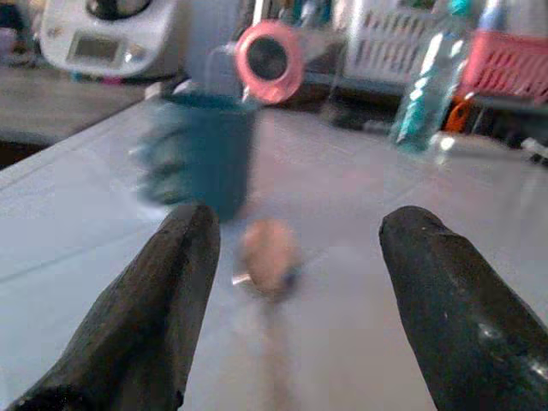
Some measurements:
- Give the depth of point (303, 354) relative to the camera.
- About 0.16 meters.
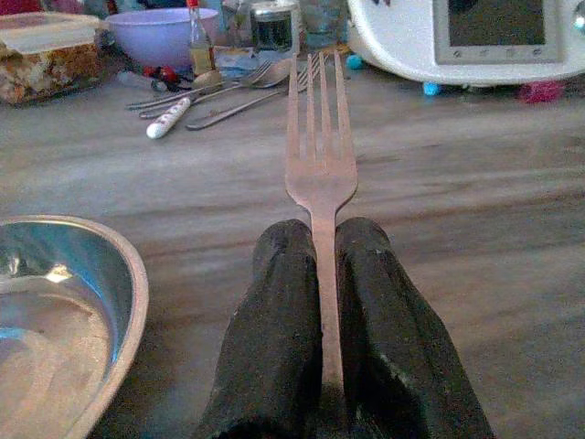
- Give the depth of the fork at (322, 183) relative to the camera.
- About 0.12 meters.
